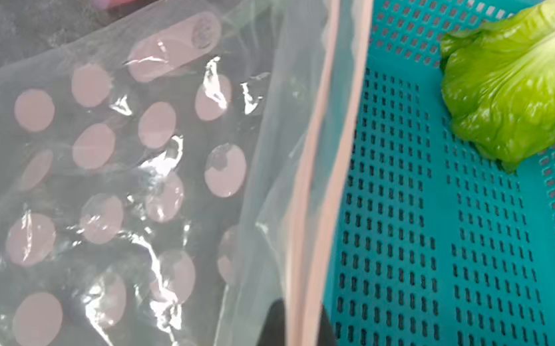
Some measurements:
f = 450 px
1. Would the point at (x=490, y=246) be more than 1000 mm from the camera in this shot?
No.
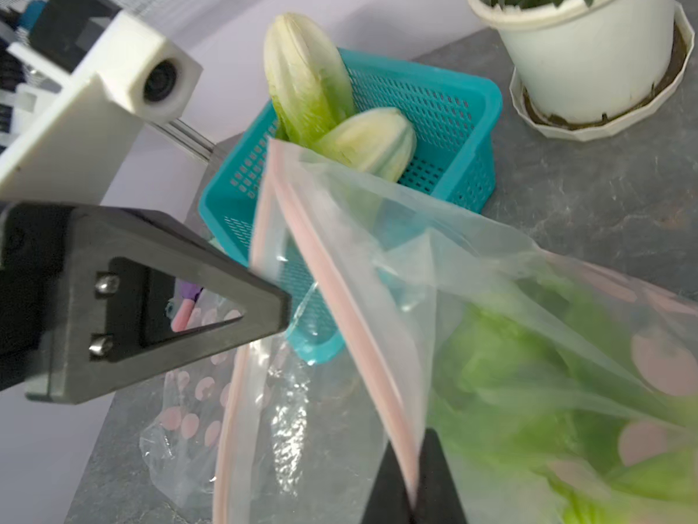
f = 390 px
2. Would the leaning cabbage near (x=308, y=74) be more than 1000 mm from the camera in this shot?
No.
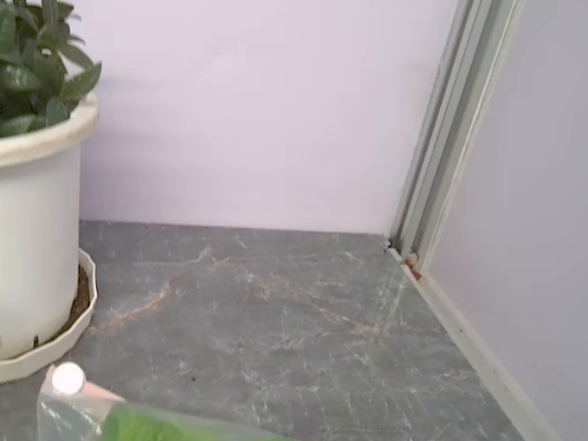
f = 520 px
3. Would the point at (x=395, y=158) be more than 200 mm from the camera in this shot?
Yes.
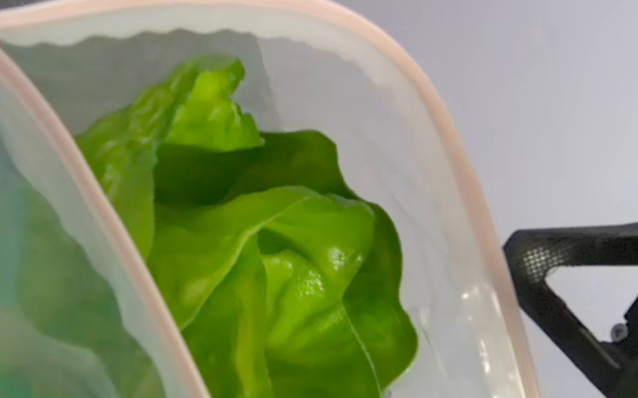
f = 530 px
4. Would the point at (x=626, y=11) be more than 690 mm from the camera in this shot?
No.
